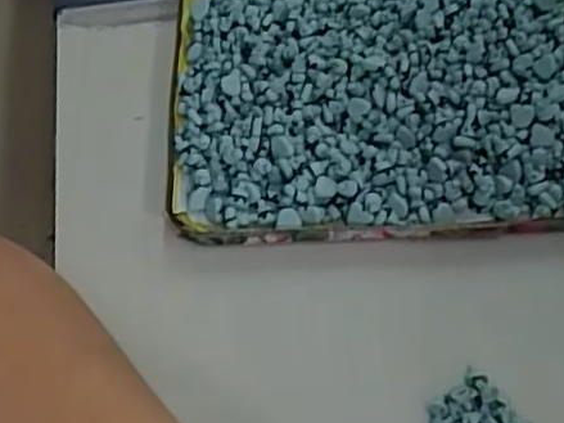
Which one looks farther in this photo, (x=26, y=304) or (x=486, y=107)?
(x=486, y=107)

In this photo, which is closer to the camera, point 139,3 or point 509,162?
point 509,162

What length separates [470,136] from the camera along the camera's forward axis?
39.9 centimetres

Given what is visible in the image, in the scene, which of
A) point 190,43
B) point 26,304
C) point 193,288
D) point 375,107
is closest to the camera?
point 26,304

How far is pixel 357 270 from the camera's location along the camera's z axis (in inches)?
14.93

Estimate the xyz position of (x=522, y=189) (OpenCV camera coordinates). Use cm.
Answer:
(11.4, -1.0, 38.6)

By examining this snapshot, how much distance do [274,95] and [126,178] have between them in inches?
4.10

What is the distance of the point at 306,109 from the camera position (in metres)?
0.417

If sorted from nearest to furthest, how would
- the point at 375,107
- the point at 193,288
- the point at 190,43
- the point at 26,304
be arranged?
the point at 26,304 → the point at 193,288 → the point at 375,107 → the point at 190,43

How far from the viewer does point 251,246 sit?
1.255 feet

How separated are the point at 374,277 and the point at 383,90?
10.1cm

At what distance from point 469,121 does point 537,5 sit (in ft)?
0.327

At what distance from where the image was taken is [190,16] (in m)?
0.465

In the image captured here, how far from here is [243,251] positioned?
1.253 feet

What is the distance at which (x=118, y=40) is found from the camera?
47.4cm

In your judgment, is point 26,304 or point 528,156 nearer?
point 26,304

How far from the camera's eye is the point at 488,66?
0.423 metres

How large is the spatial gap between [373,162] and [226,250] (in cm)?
8.2

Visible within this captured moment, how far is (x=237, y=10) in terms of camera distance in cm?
45.0

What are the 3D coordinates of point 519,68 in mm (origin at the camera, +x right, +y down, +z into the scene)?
(123, -74, 421)

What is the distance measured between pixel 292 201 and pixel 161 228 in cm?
6.6

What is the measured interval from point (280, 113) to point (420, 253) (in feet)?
0.330

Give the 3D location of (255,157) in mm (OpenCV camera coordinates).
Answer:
(-13, -27, 398)
